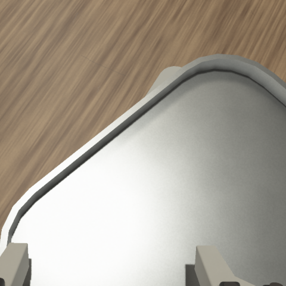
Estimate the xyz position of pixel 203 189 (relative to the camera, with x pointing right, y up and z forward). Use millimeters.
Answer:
(30, -23, 206)

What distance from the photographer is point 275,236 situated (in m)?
0.202

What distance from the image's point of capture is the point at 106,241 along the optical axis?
0.620ft

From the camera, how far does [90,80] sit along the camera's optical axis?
0.738ft

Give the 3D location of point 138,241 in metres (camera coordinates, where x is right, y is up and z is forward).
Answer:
(-0.002, -0.046, 0.191)

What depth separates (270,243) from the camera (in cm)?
20.0

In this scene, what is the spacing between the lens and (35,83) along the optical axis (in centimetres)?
21.9

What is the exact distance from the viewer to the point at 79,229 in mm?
189

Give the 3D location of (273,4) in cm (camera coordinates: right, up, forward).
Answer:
(8.0, 8.6, 26.3)

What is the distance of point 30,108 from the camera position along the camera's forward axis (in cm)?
21.3

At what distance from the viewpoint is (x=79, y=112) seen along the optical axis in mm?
217

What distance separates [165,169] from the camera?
207 mm

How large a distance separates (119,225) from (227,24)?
0.140m
